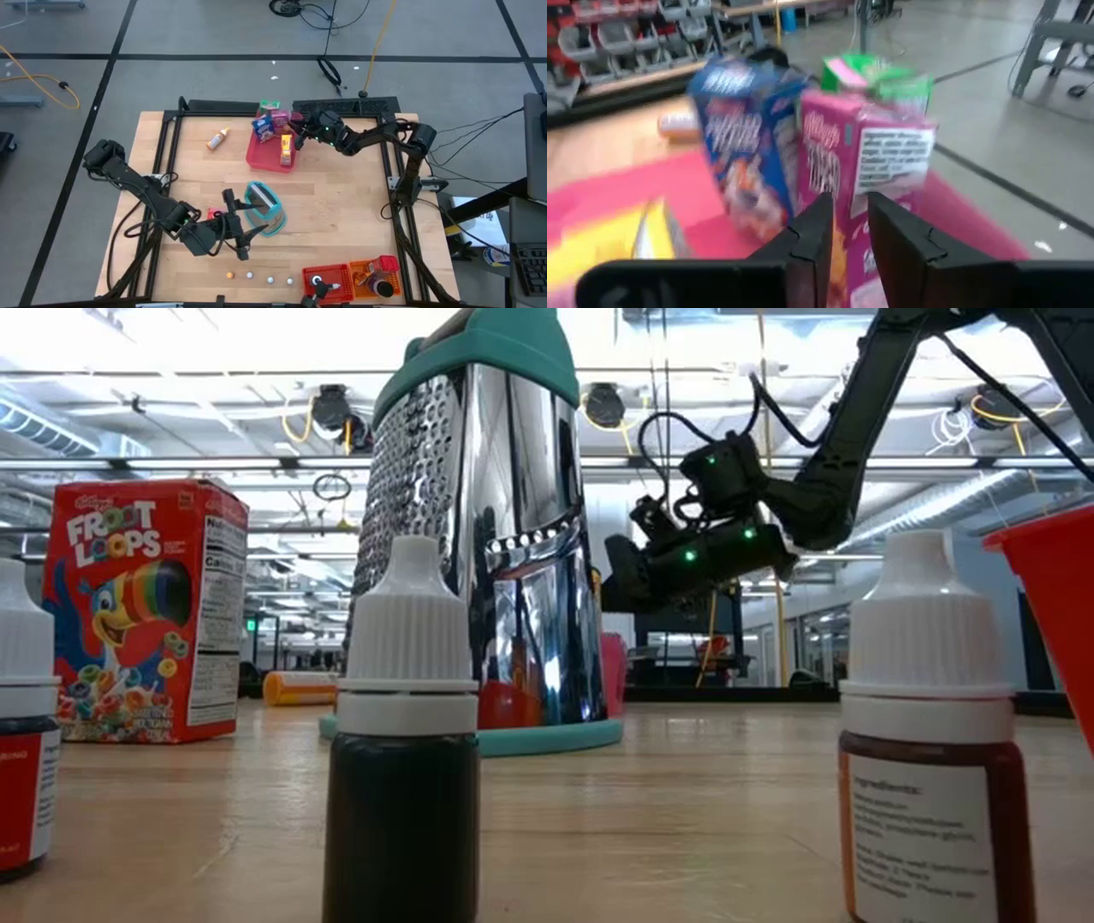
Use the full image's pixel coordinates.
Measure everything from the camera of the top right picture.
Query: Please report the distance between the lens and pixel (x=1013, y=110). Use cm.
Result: 202.8 cm.
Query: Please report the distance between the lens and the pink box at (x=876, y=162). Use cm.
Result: 10.9 cm.
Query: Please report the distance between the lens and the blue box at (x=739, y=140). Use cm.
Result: 16.2 cm.
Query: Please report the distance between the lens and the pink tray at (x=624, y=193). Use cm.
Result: 20.2 cm.
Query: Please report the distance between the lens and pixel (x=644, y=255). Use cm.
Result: 7.6 cm.
